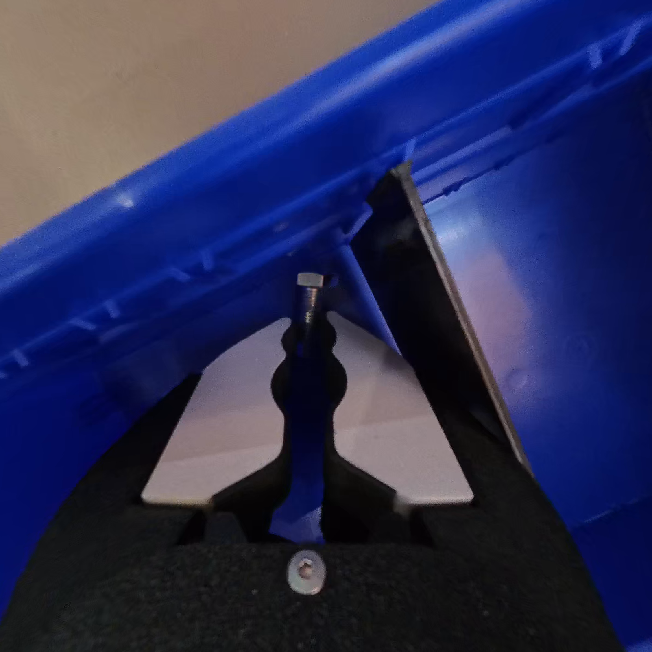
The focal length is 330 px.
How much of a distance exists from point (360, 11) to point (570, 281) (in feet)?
0.464

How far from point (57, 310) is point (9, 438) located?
3.15 inches

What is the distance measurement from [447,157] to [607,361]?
13.9cm

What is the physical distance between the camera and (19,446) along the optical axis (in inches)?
3.99

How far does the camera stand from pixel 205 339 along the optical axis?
0.144 metres

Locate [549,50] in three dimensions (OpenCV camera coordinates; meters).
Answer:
(0.036, -0.045, 0.059)

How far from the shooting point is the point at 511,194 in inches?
5.78

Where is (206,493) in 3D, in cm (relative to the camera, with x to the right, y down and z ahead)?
(-2.3, 3.3, 6.1)

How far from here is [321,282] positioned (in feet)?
0.427

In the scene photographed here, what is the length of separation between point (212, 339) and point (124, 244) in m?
0.101

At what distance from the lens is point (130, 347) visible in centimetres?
12.6

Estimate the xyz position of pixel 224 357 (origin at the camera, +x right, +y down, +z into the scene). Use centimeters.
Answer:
(-3.2, 1.0, 10.0)

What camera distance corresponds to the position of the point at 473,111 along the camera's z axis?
0.221ft

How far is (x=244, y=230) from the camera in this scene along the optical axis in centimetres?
6.6

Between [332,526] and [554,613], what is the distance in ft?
0.429

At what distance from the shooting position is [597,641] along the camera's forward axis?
0.147 ft

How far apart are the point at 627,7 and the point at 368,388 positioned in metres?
0.083

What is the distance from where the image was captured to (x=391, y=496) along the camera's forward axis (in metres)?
0.063
